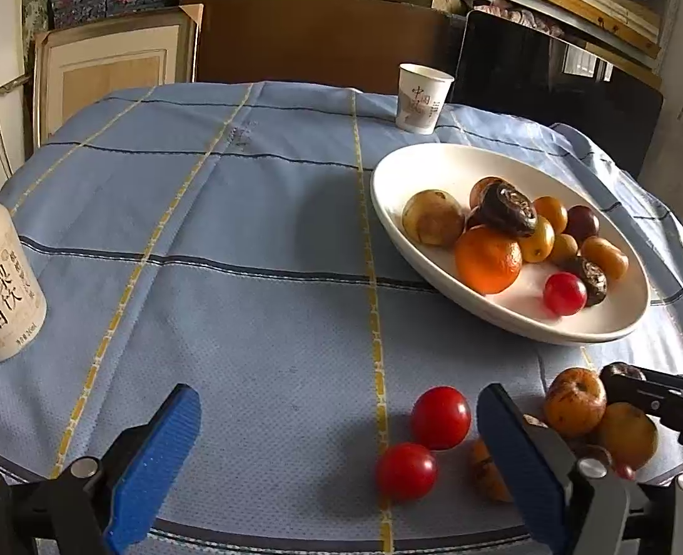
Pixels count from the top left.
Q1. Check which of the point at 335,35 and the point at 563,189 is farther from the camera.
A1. point at 335,35

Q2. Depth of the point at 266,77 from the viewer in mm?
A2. 1153

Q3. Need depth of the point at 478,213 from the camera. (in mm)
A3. 245

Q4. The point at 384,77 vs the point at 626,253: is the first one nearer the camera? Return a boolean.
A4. false

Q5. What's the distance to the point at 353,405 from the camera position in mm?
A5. 188

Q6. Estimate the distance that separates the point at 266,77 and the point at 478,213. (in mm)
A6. 1155

